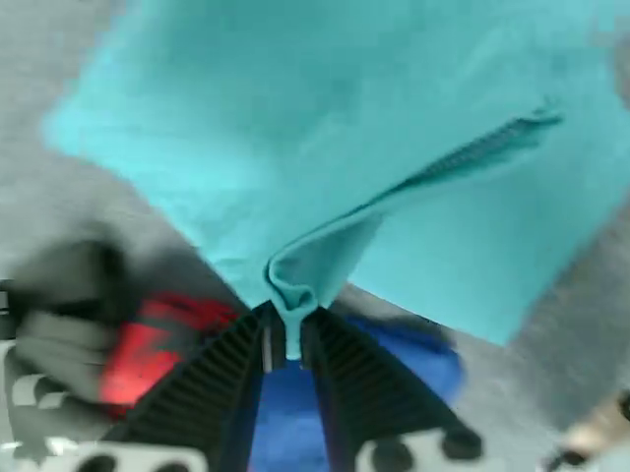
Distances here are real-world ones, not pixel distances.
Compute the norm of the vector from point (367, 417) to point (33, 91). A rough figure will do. Somewhere around 22 centimetres.
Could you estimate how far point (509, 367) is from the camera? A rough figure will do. It's 23 centimetres away.
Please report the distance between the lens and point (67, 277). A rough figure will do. It's 21 centimetres away.
